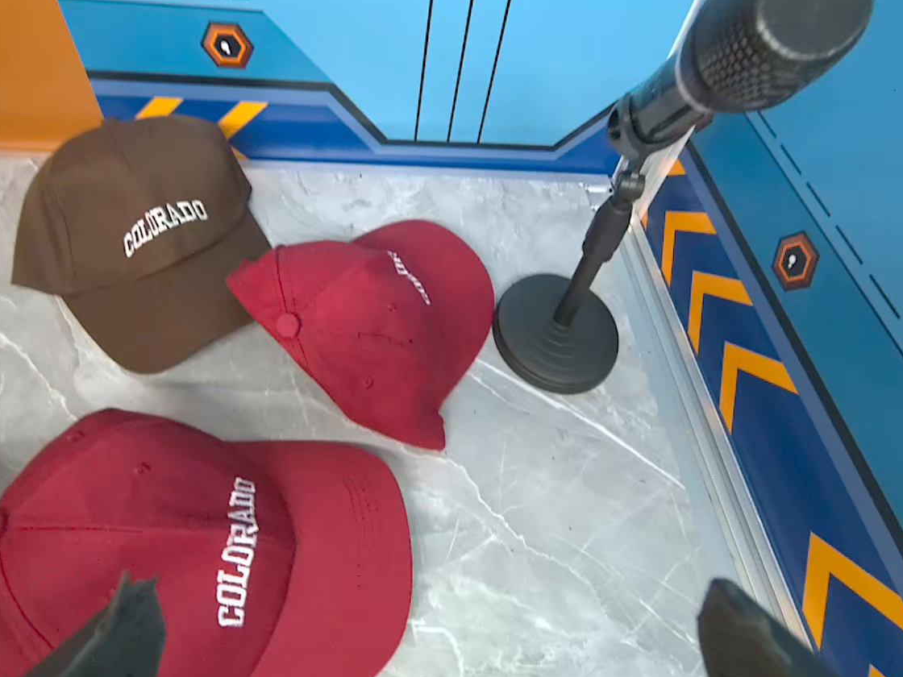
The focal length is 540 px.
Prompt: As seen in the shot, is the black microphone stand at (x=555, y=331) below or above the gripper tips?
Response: Above

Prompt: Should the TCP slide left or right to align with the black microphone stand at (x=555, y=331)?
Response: Right

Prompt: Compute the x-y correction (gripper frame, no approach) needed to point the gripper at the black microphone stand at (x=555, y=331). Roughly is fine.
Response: Right 11 cm; down 15 cm

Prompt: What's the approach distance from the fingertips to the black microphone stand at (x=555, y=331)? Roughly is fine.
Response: ~36 cm

